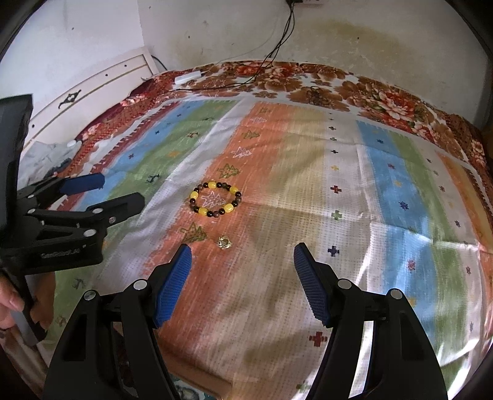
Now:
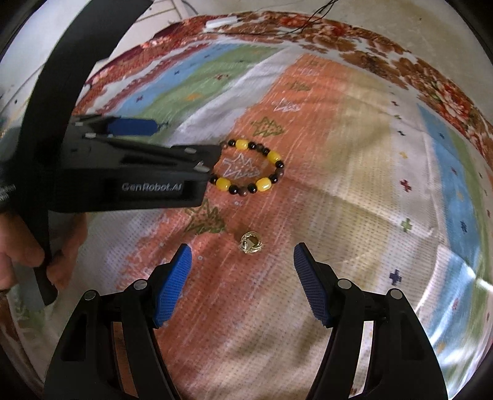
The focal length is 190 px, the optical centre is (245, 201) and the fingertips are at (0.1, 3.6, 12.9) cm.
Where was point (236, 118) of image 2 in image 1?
[206, 167]
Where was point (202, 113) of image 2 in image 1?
[182, 166]
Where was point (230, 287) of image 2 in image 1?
[214, 270]
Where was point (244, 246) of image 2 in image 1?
[220, 245]
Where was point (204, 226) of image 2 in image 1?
[194, 238]
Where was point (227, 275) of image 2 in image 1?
[212, 263]
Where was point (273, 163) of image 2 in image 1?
[233, 194]
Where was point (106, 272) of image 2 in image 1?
[127, 276]
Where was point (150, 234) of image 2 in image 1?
[159, 247]
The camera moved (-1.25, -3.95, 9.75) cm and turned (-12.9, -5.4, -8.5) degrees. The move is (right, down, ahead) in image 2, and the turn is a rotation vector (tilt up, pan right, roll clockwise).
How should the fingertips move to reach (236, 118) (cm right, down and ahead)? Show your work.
Match in image 1: (206, 167)
Lens distortion: small
Without the rotation = (206, 167) rotated by (12.9, 5.4, 8.5) degrees = (231, 117)
Shift in x = 231 - 236 = -5 px, too small to triangulate
Estimated depth ≈ 23.4 cm
Right of the camera ≈ -1.2 cm
Down from the camera ≈ -11.0 cm
Offset = (right, down, depth) - fingertips = (-1.2, -11.0, 23.4) - (0.1, 3.6, 12.9) = (-1.3, -14.6, 10.5) cm
If I closed now, would that point be between the fingertips? no
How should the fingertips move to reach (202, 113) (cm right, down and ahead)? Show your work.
Match in image 1: (182, 166)
Lens distortion: small
Without the rotation = (182, 166) rotated by (12.9, 5.4, 8.5) degrees = (207, 112)
Shift in x = 207 - 202 = 5 px, too small to triangulate
Estimated depth ≈ 24.3 cm
Right of the camera ≈ -6.1 cm
Down from the camera ≈ -12.5 cm
Offset = (right, down, depth) - fingertips = (-6.1, -12.5, 24.3) - (0.1, 3.6, 12.9) = (-6.2, -16.1, 11.4) cm
If I closed now, would that point be between the fingertips? no
